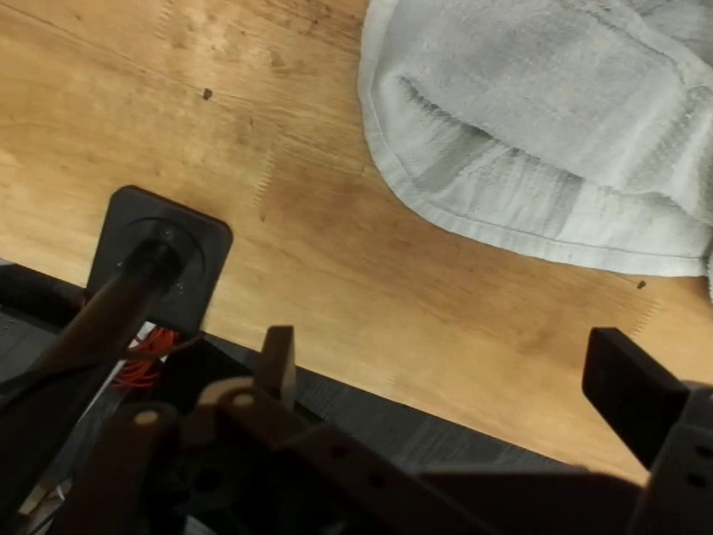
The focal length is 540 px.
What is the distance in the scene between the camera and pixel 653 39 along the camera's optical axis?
0.28 metres

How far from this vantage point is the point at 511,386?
39.1cm

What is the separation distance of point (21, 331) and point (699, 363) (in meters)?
1.11

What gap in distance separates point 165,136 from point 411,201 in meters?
0.15

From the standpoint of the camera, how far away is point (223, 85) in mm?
306

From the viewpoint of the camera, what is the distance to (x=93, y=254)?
1.125 ft

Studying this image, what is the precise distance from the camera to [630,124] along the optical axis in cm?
30.6

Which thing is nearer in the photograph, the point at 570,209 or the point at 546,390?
the point at 570,209

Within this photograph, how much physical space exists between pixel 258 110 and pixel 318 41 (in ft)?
0.17

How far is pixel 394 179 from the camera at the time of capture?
1.071 ft

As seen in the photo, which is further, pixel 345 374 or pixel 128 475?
pixel 345 374

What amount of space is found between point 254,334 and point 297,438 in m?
0.28

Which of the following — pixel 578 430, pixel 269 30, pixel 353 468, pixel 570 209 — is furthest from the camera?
pixel 578 430

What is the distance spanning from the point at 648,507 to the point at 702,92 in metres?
0.29

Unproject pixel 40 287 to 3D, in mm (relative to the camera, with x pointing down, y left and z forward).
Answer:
(41, 650, 1102)

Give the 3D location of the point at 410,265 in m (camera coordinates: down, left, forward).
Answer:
(-0.001, -0.035, 0.353)

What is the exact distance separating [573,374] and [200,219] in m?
0.28

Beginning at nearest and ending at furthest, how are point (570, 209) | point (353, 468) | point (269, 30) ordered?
point (353, 468), point (269, 30), point (570, 209)

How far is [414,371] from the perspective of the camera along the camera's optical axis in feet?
1.26

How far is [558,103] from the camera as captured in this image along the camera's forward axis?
29.8 centimetres

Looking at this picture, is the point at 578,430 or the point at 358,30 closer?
the point at 358,30

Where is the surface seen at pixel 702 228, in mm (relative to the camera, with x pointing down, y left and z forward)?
(-24, -214, 345)

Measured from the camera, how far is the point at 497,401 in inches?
15.60
